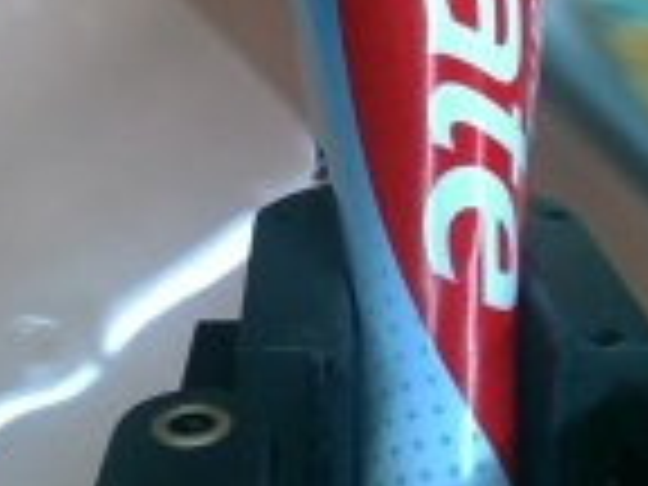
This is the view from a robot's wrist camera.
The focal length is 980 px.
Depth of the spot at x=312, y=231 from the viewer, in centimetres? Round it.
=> About 9 centimetres
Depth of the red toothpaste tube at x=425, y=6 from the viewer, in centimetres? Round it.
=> About 8 centimetres
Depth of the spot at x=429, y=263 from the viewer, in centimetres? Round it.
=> About 8 centimetres
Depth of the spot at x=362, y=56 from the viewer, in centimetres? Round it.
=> About 8 centimetres
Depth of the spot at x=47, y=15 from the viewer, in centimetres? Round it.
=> About 26 centimetres
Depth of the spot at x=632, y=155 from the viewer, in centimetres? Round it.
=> About 17 centimetres
